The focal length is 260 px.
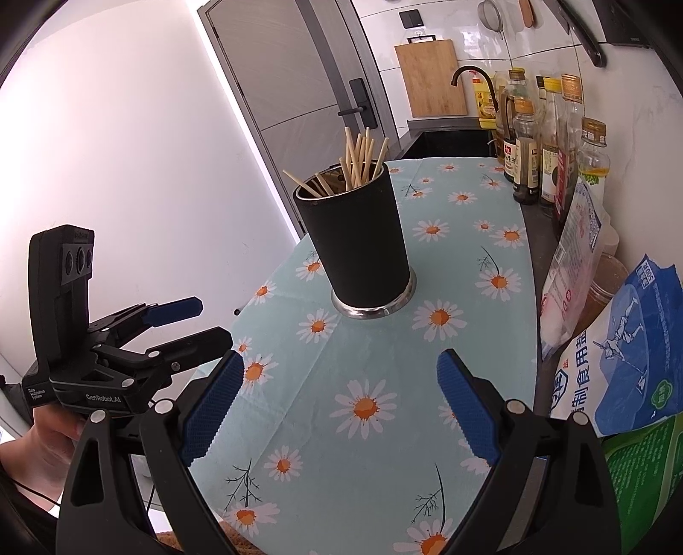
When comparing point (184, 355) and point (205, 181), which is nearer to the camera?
point (184, 355)

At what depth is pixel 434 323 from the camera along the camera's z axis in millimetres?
283

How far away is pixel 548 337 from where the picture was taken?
0.199 metres

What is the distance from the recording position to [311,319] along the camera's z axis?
0.352 meters

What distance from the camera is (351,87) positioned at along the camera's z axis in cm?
100.8

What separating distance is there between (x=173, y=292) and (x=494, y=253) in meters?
1.478

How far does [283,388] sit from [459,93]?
1.192m

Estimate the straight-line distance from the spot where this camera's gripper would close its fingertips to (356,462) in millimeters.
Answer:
144

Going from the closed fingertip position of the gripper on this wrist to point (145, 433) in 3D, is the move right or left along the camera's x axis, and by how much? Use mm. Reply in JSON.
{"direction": "left", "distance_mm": 60}

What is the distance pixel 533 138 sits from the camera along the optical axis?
303 mm

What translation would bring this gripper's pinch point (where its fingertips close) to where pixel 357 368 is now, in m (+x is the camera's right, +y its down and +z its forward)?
(0.019, 0.056, 0.146)

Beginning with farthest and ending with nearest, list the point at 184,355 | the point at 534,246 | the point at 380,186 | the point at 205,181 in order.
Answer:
1. the point at 205,181
2. the point at 534,246
3. the point at 380,186
4. the point at 184,355

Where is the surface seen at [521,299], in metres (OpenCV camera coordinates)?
(0.219, 0.019, 0.260)

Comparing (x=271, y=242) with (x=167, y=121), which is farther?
(x=271, y=242)

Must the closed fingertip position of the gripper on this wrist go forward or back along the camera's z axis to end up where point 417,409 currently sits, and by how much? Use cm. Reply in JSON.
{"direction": "forward", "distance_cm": 9.0}

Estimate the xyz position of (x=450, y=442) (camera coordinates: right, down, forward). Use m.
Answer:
(0.098, 0.139, 0.184)

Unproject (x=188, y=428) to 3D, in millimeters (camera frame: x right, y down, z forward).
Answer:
(-47, 46, 64)

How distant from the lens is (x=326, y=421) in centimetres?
23.8

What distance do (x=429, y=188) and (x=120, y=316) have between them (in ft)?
1.903

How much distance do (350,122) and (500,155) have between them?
0.877 m

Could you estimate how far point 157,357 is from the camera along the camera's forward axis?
0.353ft

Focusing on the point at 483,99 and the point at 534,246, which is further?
the point at 483,99

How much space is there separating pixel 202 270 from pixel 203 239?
18.2 centimetres

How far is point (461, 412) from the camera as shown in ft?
0.275

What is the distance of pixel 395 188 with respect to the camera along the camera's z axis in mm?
573

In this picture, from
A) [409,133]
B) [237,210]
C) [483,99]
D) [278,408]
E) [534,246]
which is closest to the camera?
[278,408]

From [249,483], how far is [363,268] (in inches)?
10.42
